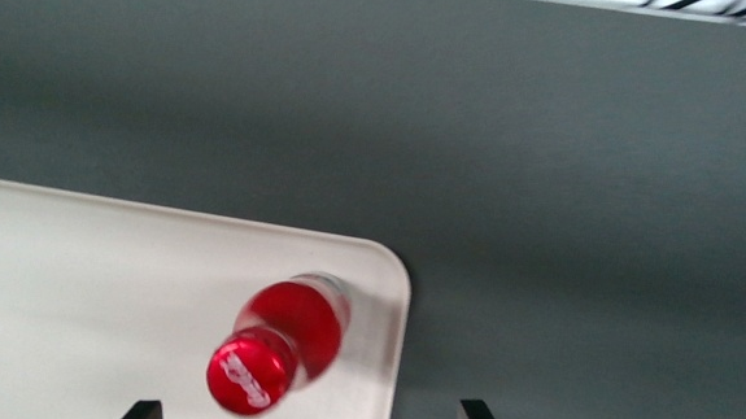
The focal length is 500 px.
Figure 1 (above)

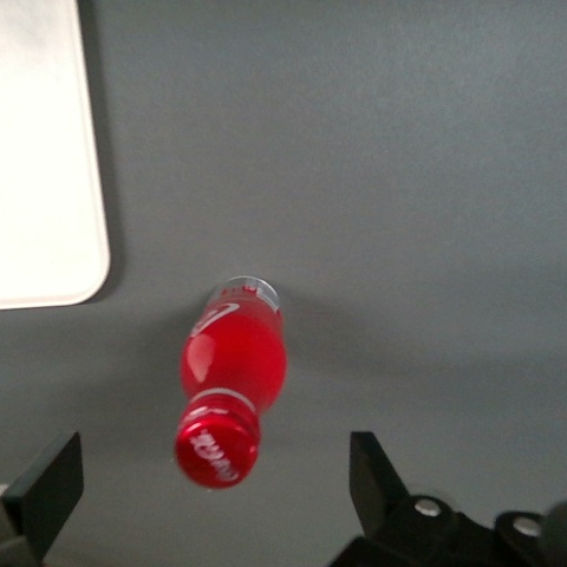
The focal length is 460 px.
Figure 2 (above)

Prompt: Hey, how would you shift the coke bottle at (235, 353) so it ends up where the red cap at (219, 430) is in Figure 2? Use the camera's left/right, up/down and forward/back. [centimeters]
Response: 0 to the left, 2 down, 5 back

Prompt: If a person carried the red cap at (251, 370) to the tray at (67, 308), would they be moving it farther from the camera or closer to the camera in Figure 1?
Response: farther

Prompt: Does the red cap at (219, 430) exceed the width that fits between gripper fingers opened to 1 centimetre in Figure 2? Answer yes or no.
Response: yes

